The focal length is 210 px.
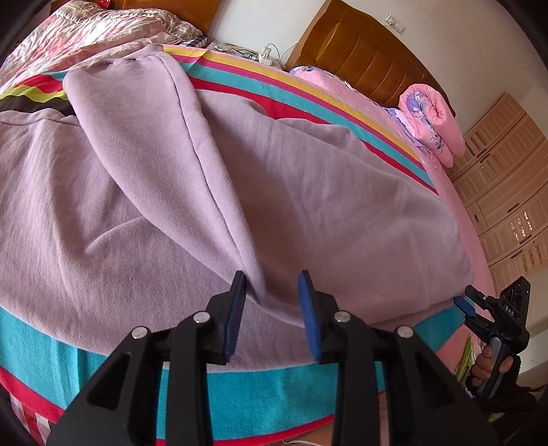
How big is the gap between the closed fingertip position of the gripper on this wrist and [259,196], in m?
0.069

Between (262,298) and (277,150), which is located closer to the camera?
(262,298)

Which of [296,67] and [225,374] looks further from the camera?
[296,67]

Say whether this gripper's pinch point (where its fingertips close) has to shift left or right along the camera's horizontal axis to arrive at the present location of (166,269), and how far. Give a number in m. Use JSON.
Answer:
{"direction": "left", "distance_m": 0.063}

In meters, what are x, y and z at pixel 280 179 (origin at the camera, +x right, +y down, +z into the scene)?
(0.007, -0.040, 0.185)

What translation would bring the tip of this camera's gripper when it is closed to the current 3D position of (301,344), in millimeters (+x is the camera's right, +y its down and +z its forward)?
(20, 50, 2)

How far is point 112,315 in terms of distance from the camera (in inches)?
3.39

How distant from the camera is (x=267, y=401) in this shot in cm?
10.8

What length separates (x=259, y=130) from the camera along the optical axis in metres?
0.197

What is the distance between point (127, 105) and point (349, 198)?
256 millimetres

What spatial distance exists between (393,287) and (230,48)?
144.4 centimetres

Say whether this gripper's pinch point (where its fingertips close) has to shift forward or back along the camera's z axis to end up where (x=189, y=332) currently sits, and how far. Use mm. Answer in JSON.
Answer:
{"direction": "back", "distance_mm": 64}

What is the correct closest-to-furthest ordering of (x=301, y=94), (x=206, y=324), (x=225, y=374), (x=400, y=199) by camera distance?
(x=206, y=324) → (x=225, y=374) → (x=400, y=199) → (x=301, y=94)

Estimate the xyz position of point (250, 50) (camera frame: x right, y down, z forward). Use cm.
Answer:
(-14.7, -115.3, 105.1)

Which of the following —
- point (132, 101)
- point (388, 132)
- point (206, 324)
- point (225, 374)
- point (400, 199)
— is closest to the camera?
point (206, 324)

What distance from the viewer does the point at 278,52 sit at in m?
1.136

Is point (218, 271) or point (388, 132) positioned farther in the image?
point (388, 132)

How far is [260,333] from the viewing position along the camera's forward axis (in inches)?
4.90

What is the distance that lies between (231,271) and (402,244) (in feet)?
0.698

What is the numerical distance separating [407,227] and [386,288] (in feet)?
0.374

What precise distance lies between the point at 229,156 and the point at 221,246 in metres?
0.087

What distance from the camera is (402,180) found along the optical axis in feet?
0.989

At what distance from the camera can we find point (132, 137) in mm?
134

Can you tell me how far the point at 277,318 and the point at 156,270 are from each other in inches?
3.22

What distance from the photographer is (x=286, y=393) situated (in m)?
0.116

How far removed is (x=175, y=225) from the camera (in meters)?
0.122

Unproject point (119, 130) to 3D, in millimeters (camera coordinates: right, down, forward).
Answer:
(-128, -78, 130)
